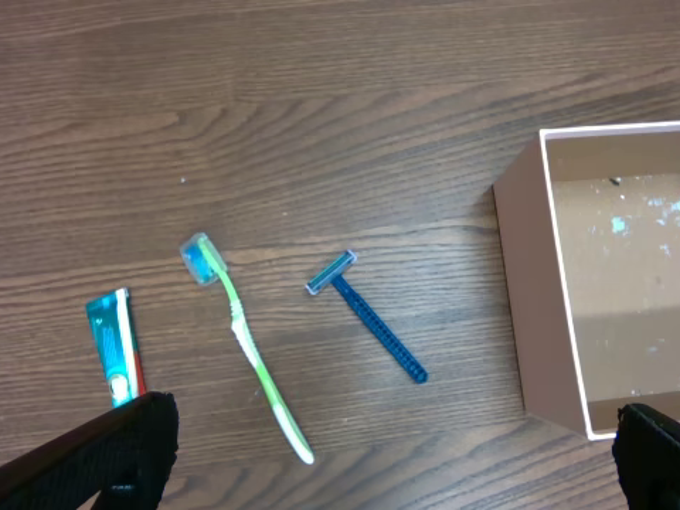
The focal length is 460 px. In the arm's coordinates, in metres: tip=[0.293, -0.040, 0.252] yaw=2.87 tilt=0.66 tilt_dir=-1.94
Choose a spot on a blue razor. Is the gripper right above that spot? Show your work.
Blue razor: at (330, 275)
Spot straight below the gripper: (364, 369)
Error right in the image ≈ -0.026 m
Error up in the image ≈ 0.068 m
Image right, in the arm's axes = (cos(yaw), sin(yaw)) = (cos(2.87), sin(2.87)) = (-0.963, 0.268)
Image up, in the arm's axes = (-sin(yaw), cos(yaw)) = (-0.268, -0.963)
Move = error right × image right + error up × image up = -0.026 × (-0.963, 0.268) + 0.068 × (-0.268, -0.963) = (0.007, -0.072) m
Target = tip + move = (0.293, -0.040) + (0.007, -0.072) = (0.300, -0.112) m
Length of the move = √(0.007² + (-0.072)²) = 0.072 m
Lined up (within 0.02 m)? 0.072 ≥ 0.02, so no
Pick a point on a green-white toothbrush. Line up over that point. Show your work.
Green-white toothbrush: at (204, 262)
Spot straight below the gripper: (364, 369)
Error right in the image ≈ -0.122 m
Error up in the image ≈ 0.077 m
Image right, in the arm's axes = (cos(yaw), sin(yaw)) = (cos(2.87), sin(2.87)) = (-0.963, 0.268)
Image up, in the arm's axes = (-sin(yaw), cos(yaw)) = (-0.268, -0.963)
Move = error right × image right + error up × image up = -0.122 × (-0.963, 0.268) + 0.077 × (-0.268, -0.963) = (0.097, -0.107) m
Target = tip + move = (0.293, -0.040) + (0.097, -0.107) = (0.390, -0.147) m
Length of the move = √(0.097² + (-0.107)²) = 0.144 m
Lined up already (within 0.02 m)? 0.144 ≥ 0.02, so no
